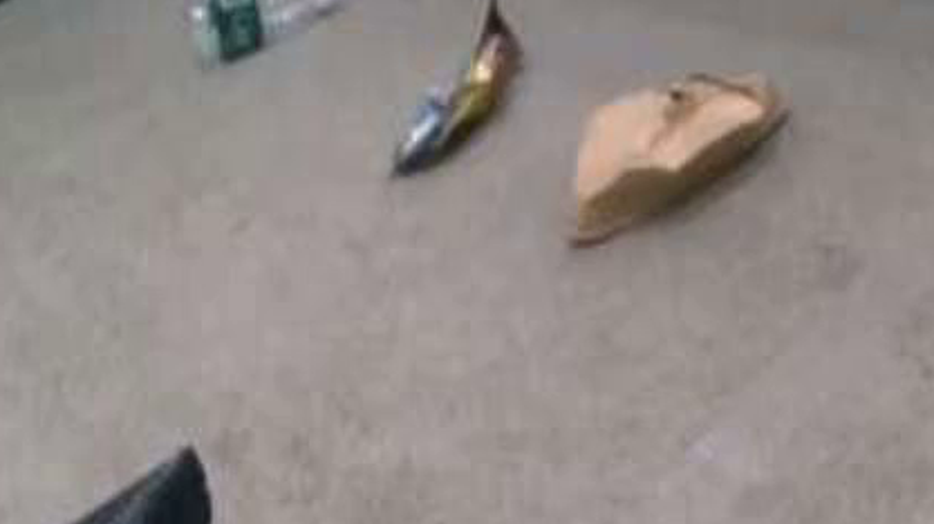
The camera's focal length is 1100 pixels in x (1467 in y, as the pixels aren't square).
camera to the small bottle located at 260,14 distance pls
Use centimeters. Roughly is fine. ~124cm
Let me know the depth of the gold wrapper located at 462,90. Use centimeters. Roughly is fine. ~94cm
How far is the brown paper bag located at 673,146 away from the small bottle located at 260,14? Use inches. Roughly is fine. ~25in
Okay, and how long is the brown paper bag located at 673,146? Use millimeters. ~172mm
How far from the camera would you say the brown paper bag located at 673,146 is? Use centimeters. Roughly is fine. ~80cm
